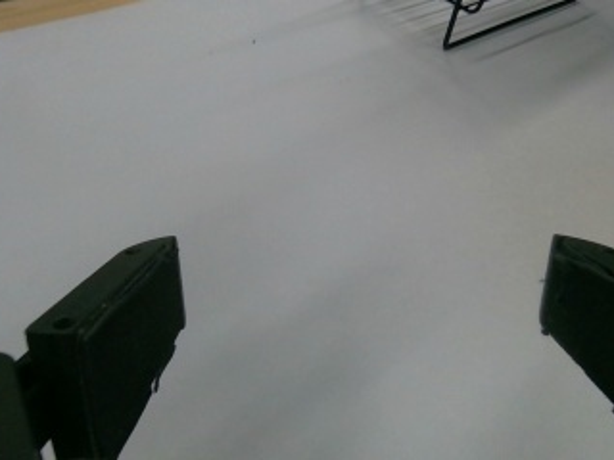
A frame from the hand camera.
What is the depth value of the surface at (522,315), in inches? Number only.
7

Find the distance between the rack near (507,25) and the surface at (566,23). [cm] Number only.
6

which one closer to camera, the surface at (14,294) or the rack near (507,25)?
surface at (14,294)

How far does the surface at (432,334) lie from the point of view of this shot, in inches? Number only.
7

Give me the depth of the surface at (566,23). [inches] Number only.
15

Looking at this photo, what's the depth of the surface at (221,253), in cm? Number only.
20

